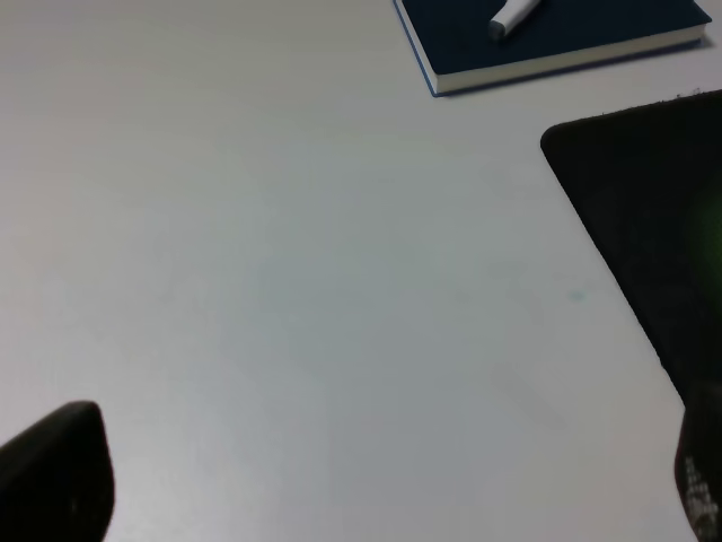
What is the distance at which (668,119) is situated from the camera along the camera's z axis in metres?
0.480

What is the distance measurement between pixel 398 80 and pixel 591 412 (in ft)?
0.904

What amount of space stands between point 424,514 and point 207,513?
0.110 m

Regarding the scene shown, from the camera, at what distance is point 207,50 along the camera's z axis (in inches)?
21.08

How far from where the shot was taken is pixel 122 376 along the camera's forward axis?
392 mm

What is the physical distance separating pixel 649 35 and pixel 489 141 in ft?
0.491

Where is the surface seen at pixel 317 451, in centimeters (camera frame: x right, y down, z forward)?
(-2.2, 9.8, 36.5)

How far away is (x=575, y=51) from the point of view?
19.72 inches

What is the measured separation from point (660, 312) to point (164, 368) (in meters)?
0.288

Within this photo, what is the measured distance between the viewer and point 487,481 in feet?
1.164

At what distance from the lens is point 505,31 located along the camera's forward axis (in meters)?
0.499

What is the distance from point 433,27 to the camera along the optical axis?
51.8 centimetres

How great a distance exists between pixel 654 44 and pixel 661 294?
0.214 m

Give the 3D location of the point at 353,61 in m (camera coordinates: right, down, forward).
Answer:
(-0.005, -0.157, 0.525)

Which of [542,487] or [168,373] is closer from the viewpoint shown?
[542,487]

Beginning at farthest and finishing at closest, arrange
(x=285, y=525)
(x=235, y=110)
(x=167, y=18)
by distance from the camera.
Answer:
(x=167, y=18) > (x=235, y=110) > (x=285, y=525)

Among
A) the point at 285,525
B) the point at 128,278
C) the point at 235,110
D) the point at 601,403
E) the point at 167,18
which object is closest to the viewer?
the point at 285,525

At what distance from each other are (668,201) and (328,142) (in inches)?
8.94

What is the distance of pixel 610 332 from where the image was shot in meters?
0.399

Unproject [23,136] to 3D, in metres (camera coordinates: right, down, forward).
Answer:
(-0.239, -0.093, 0.492)

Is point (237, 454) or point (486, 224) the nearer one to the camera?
point (237, 454)

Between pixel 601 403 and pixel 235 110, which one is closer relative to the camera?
pixel 601 403

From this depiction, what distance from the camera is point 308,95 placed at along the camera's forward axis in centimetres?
50.7
